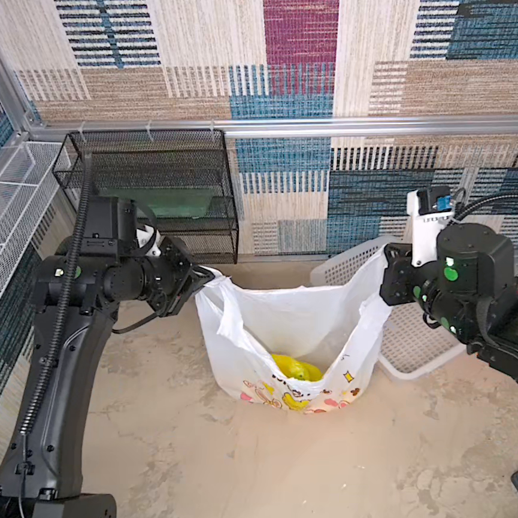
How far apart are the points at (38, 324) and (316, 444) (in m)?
0.61
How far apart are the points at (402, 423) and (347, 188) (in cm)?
56.8
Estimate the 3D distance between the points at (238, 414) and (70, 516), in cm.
56.3
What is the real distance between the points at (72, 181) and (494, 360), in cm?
87.1
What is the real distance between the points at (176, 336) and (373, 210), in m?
0.58
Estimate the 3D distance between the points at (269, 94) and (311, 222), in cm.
36.0
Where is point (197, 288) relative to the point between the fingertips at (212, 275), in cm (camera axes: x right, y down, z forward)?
-1.2, 2.3, -5.3
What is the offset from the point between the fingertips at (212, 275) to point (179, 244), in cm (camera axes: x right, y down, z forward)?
-2.9, -3.8, -8.5
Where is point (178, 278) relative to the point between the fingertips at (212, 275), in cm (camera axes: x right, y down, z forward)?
-2.7, 1.0, -9.8
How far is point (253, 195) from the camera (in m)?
1.12
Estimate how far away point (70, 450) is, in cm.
43.1
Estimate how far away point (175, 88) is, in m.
0.91
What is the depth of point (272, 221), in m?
1.19
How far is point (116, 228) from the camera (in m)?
0.54
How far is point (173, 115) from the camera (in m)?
0.95
